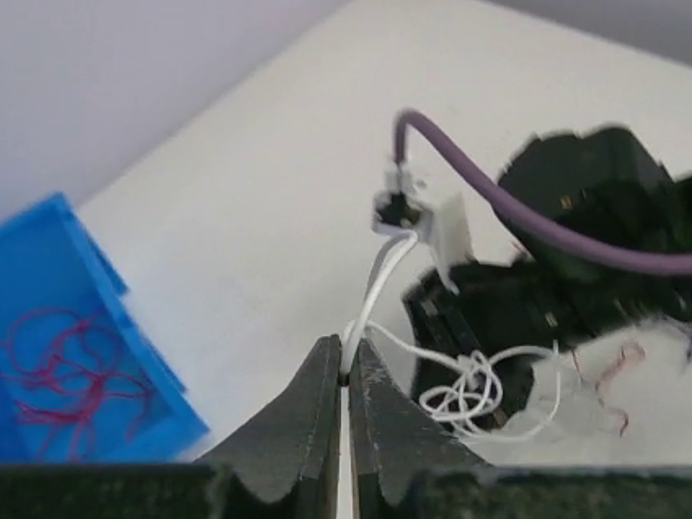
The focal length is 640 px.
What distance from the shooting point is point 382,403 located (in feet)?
0.33

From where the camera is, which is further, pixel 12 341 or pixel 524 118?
pixel 524 118

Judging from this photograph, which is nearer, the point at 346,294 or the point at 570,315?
the point at 570,315

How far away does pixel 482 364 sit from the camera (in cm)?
36.5

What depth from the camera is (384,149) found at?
0.69m

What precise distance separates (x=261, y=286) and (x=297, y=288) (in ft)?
0.11

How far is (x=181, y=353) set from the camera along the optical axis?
22.26 inches

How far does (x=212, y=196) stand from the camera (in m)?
0.69

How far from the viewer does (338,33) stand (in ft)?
2.73

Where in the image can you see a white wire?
(371, 297)

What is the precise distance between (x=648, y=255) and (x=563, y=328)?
7.8 cm

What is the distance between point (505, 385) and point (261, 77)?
0.56 meters

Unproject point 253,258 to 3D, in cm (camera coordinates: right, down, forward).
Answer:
(-8.9, 0.0, 62.0)

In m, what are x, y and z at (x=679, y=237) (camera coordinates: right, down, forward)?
(0.153, -0.010, 0.291)

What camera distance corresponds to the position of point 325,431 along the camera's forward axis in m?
0.09

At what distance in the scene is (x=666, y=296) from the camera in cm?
31.2

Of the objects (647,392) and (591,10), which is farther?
(591,10)

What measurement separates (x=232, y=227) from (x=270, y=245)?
52 millimetres
